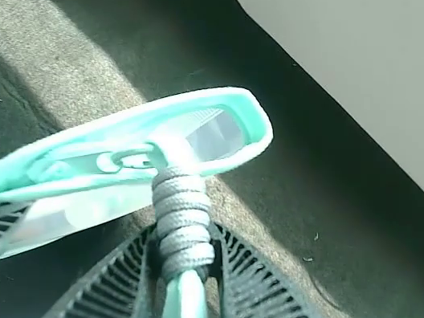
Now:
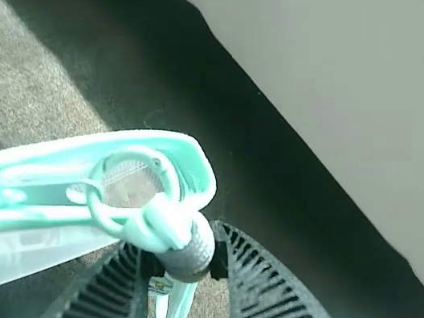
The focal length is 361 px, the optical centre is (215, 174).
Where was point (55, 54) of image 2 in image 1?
[104, 48]
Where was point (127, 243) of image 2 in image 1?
on the gripper
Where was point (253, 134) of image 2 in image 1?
[290, 104]
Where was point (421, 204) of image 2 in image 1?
out of view
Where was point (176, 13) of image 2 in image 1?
out of view
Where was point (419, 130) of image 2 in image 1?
out of view
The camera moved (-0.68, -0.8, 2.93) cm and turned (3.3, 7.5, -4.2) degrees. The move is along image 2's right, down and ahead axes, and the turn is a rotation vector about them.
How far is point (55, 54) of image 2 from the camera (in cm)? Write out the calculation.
Match in image 1: (104, 48)
Lens distortion: small
Without the rotation = (104, 48) rotated by (-3.3, -7.5, 4.2) degrees = (62, 56)
Disparity in x = 62 - 55 = 7 px, too small to triangulate
Depth by eye ≈ 36.3 cm
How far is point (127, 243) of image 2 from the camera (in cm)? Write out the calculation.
Match in image 1: it moves with the camera, so can't triangulate
Depth by eye ≈ 11.3 cm
